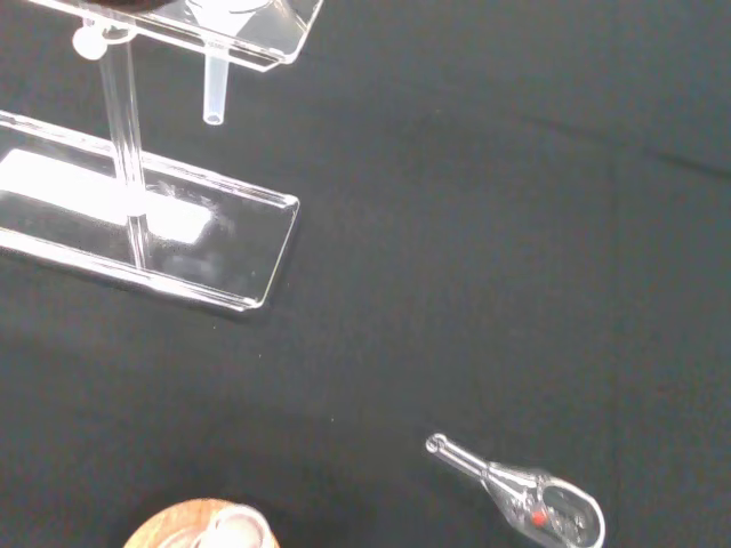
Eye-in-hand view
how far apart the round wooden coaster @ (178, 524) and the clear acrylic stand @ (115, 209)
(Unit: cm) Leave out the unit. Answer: 22.1
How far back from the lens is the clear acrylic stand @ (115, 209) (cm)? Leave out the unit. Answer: 46.0
